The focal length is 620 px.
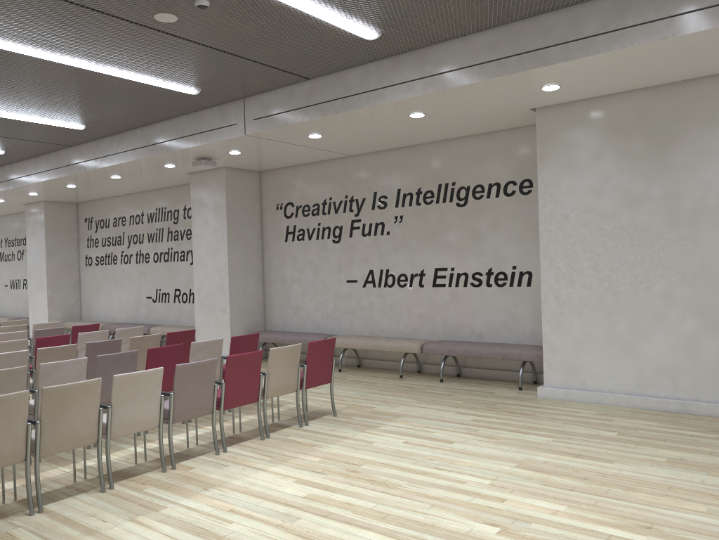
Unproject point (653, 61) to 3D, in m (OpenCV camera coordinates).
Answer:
(2.76, -1.96, 5.86)

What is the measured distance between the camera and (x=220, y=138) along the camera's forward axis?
8.80 meters

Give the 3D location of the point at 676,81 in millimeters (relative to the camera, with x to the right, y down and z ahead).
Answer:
(3363, -1998, 6605)

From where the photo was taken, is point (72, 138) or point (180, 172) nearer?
point (72, 138)

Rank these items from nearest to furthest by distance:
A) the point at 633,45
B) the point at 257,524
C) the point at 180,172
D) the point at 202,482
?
the point at 257,524
the point at 202,482
the point at 633,45
the point at 180,172

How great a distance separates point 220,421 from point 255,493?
4.03ft

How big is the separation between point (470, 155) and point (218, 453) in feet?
18.3

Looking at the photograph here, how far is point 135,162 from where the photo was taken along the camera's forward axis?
407 inches

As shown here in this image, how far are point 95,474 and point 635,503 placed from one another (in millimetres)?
4199

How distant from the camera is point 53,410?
4.47m

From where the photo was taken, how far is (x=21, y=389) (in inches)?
216

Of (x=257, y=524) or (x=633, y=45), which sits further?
(x=633, y=45)

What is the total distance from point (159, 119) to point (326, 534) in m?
7.41

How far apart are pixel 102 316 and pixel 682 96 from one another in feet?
43.8

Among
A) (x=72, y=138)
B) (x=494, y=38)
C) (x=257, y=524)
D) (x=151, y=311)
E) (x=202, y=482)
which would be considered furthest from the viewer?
(x=151, y=311)

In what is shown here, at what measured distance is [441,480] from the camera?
480 centimetres

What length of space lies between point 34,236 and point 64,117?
7.46 m

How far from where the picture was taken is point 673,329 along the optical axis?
6.69 m

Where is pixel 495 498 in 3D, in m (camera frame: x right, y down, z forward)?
(0.96, 1.61, 4.41)

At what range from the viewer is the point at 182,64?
7.01 metres

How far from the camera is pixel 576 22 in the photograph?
571 cm

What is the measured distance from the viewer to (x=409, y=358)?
9.79 meters

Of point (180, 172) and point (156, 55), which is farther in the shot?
point (180, 172)
